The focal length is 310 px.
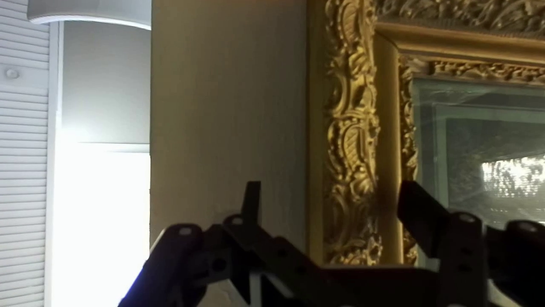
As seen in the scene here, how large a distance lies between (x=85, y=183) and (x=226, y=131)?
1622mm

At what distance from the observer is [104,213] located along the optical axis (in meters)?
1.569

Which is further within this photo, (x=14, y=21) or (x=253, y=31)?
(x=14, y=21)

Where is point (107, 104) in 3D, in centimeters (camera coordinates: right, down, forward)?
(-85.0, -26.1, 159.2)

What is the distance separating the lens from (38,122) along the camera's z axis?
4.592ft

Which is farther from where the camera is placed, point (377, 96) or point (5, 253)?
point (5, 253)

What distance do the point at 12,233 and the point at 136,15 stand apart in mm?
1092

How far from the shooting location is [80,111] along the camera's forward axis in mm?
1526

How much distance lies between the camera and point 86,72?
1.543 m

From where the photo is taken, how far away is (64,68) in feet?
4.900

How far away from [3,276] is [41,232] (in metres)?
0.208

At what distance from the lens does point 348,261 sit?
0.139 metres

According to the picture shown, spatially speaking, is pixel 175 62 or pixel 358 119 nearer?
pixel 358 119

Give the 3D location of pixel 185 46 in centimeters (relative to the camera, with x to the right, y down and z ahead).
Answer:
(-5.3, -6.5, 18.6)

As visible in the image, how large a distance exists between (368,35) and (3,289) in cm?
177.8

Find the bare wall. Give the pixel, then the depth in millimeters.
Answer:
(230, 107), 188 millimeters

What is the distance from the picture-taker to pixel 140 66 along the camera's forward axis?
166.6 cm

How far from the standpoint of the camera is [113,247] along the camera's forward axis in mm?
1579
